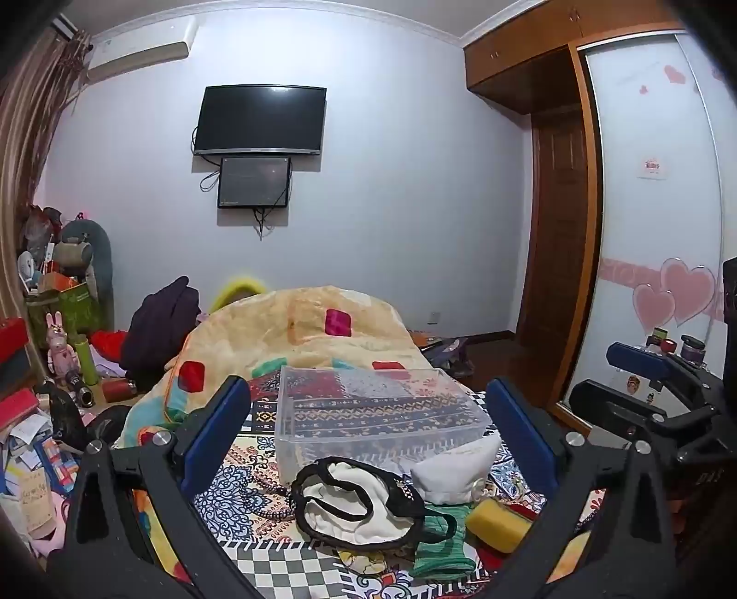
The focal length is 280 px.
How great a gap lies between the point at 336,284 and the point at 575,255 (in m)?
1.708

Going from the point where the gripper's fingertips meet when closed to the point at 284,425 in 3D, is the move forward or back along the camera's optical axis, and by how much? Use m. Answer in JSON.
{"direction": "forward", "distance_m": 0.144}

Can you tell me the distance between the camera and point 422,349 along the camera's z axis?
160.9cm

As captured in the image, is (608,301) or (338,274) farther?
(338,274)

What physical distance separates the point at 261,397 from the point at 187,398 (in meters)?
0.292

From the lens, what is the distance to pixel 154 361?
0.644 metres

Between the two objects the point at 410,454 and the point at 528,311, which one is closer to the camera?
the point at 410,454

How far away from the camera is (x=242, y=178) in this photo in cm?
131.0

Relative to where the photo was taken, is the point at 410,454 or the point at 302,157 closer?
the point at 410,454

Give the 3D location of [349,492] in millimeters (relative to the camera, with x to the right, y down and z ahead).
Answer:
(-18, 180, 218)

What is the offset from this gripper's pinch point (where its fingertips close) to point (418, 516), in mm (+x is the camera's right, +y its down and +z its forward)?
(41, 146, 50)

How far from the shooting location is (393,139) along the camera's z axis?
5.228 feet

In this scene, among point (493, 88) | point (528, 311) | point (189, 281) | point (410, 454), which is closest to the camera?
point (410, 454)

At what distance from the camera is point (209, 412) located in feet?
0.267

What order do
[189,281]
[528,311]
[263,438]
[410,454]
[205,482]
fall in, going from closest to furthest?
[205,482]
[410,454]
[263,438]
[189,281]
[528,311]

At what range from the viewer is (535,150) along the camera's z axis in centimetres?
187.2

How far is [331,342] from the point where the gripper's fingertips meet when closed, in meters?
0.663

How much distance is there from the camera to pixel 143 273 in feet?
4.227

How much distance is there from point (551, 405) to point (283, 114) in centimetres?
215.6

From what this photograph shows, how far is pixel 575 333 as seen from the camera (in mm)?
1108

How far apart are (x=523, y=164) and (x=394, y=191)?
1.292 meters

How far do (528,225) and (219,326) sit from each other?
2.344 meters

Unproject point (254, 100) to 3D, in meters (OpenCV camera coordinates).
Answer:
(-0.633, -1.094, 1.198)

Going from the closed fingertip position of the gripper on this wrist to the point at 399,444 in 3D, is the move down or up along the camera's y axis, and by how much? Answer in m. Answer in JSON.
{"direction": "down", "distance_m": 0.125}

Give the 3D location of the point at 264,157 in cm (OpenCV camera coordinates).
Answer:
(-56.2, -75.4, 131.9)

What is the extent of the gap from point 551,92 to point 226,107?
218.5 cm

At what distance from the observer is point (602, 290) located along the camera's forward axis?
3.247 feet
